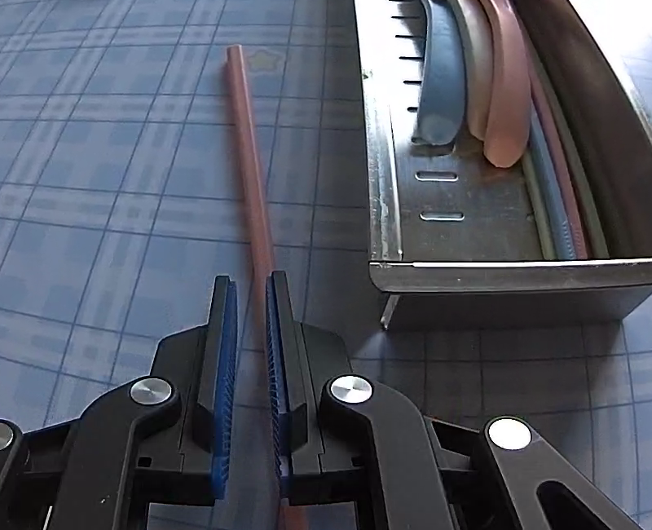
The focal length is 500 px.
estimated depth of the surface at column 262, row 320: 14.3 centimeters.
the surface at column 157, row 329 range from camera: 13.9 centimeters.
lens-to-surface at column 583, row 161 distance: 17.1 centimeters.
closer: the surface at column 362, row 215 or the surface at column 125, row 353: The surface at column 125, row 353.
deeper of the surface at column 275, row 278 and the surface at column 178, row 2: The surface at column 178, row 2.
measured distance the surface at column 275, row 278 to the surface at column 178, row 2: 18.0 centimeters.
